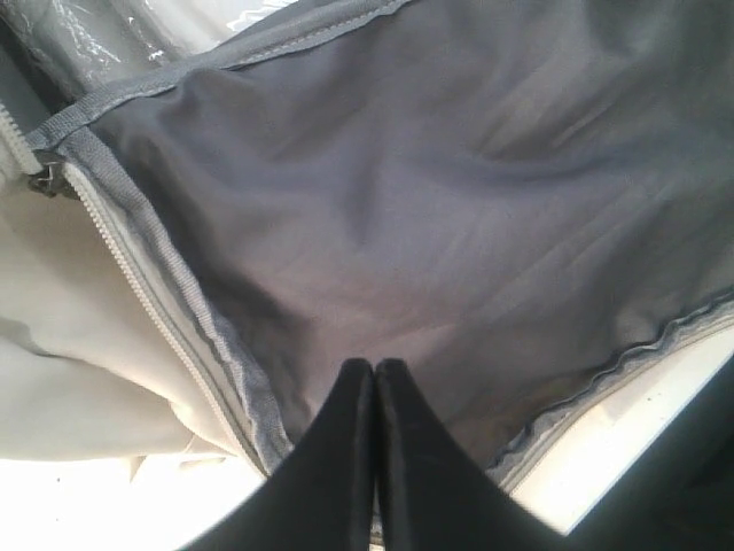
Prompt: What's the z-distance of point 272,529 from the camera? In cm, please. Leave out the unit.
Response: 6.3

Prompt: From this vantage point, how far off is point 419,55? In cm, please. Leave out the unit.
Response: 22.2

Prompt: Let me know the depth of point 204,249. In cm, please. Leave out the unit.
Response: 17.6

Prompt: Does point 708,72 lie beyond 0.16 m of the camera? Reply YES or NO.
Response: YES

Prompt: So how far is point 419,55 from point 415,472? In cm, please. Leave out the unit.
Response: 18.1

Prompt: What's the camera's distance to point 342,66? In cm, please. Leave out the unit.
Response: 21.0

